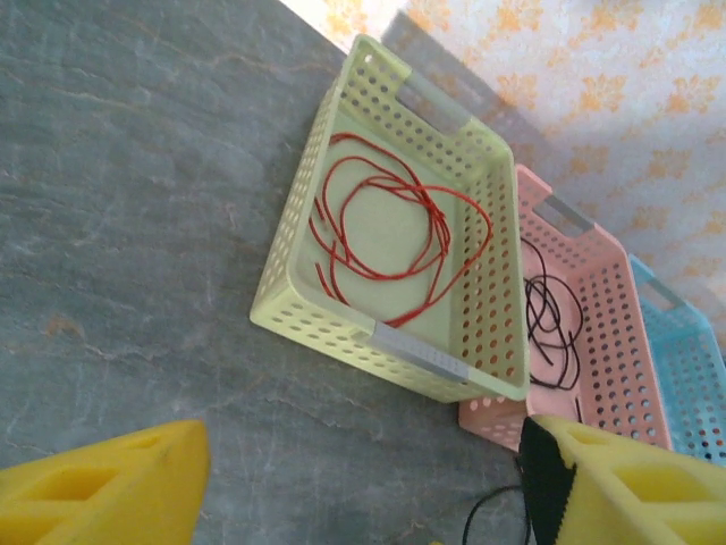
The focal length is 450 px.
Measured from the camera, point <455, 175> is 51.6 centimetres away.
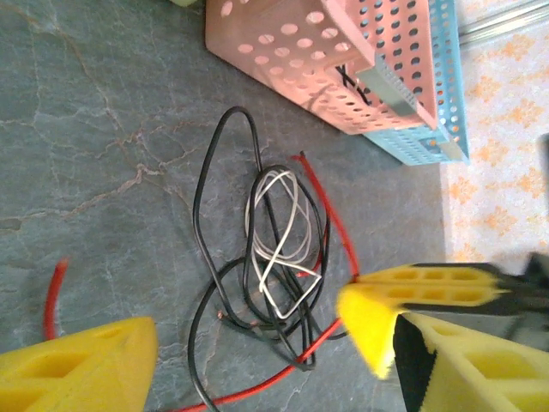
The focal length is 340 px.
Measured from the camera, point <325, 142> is 31.1 centimetres away.
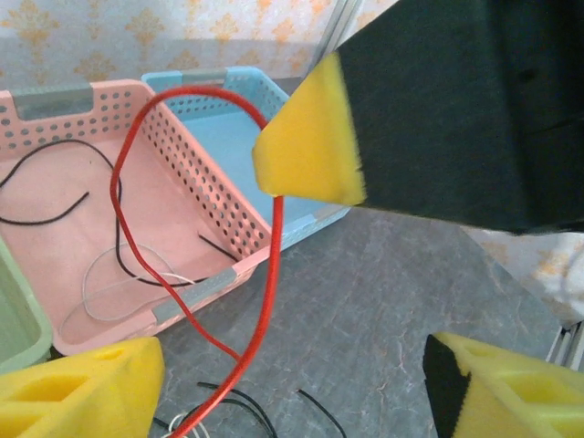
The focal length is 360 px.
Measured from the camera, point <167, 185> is 46.7 centimetres away.
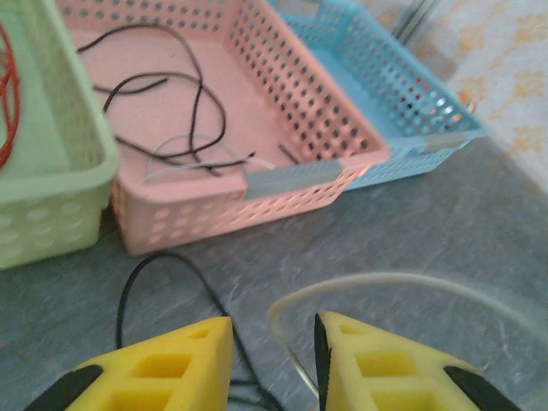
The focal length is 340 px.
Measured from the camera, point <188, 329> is 8.1 centimetres away.
